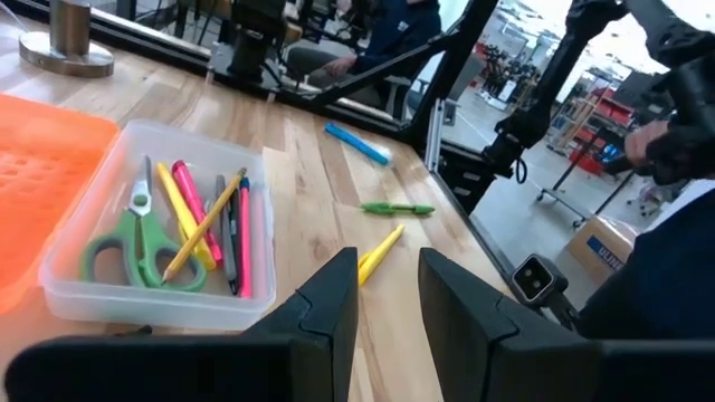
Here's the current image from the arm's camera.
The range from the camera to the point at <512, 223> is 303 cm.
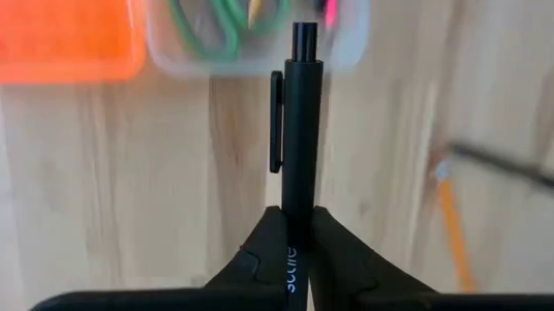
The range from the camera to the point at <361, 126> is 26 cm.
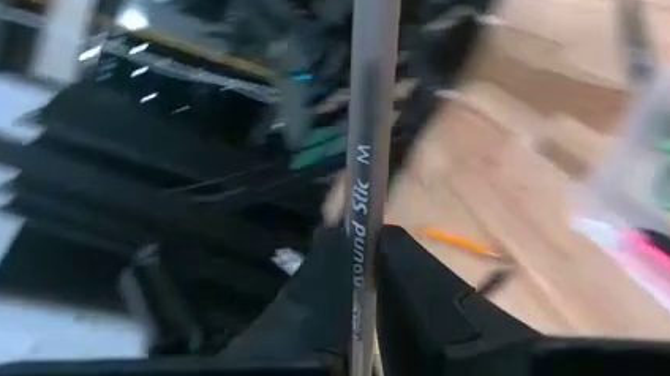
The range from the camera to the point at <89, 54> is 347 cm.
